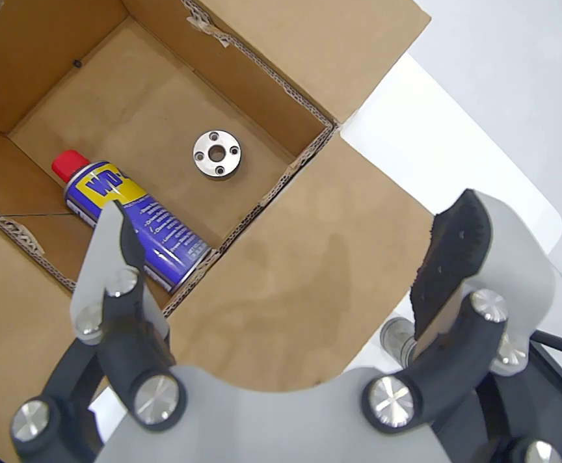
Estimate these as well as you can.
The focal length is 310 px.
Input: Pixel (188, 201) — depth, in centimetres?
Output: 39.1
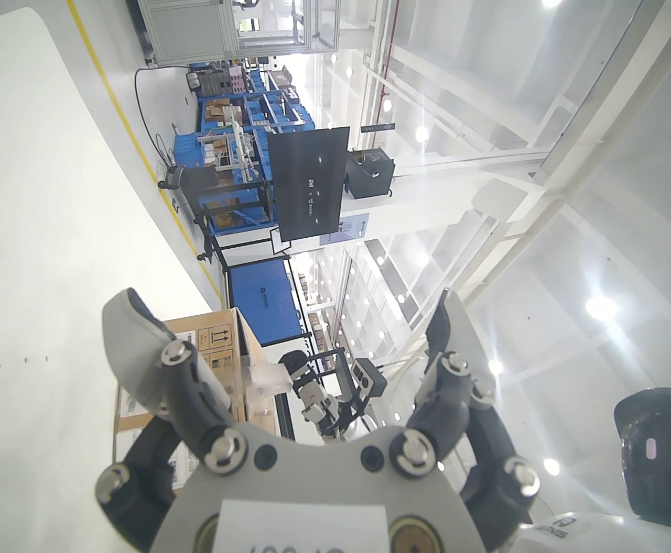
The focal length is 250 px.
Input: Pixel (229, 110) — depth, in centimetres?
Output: 440.7
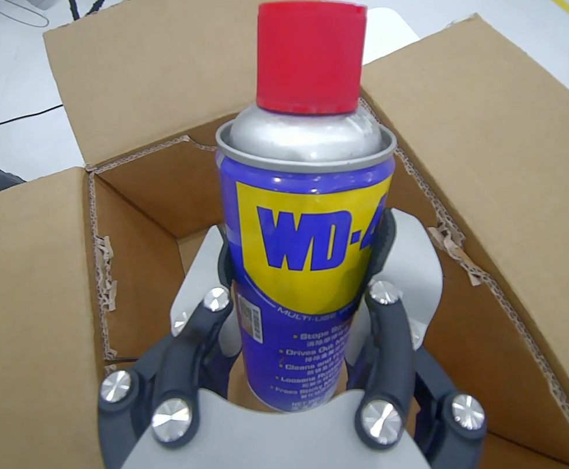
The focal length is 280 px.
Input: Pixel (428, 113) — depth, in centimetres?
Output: 19.1
